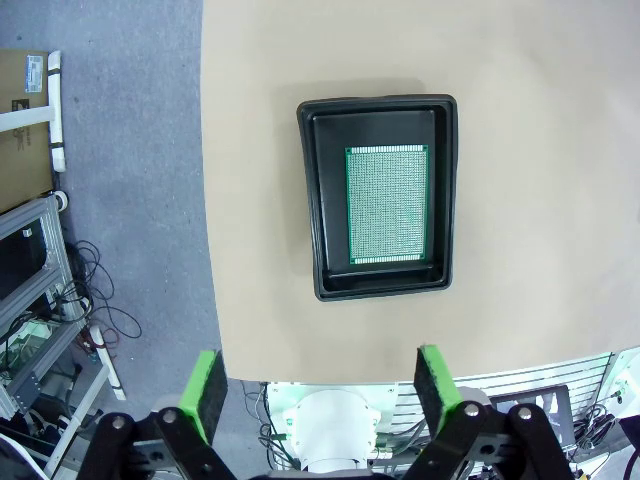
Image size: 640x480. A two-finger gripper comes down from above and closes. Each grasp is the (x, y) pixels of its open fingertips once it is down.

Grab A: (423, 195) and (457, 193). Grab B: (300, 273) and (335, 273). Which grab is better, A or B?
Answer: A

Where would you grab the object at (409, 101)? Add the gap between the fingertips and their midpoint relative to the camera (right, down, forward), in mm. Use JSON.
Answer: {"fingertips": [[296, 198], [334, 197]], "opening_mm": 37, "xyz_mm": [-5, -44, 340]}

